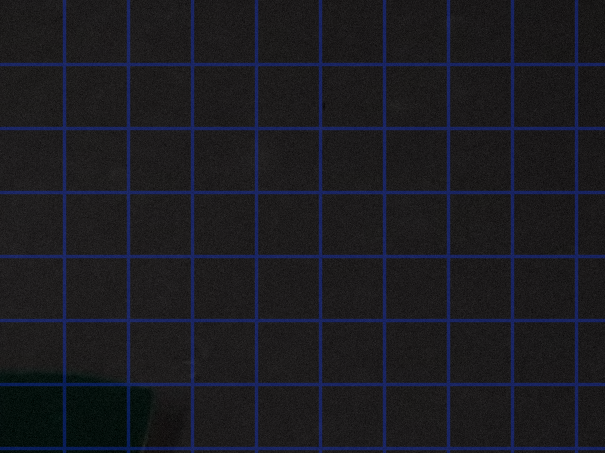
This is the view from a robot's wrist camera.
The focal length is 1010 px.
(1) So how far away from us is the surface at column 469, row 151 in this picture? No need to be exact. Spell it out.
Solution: Twenty-two inches
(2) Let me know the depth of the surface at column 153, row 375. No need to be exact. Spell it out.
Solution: Seventeen inches
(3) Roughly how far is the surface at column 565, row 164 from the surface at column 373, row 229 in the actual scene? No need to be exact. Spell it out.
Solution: Four inches
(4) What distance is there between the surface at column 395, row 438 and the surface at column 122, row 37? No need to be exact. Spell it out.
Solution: Twelve inches
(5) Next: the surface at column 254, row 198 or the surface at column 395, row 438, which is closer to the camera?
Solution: The surface at column 395, row 438
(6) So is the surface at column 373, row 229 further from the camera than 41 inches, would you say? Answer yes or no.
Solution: No
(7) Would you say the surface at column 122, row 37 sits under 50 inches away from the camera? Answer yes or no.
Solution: Yes
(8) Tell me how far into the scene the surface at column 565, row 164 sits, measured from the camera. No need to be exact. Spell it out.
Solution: Twenty-one inches
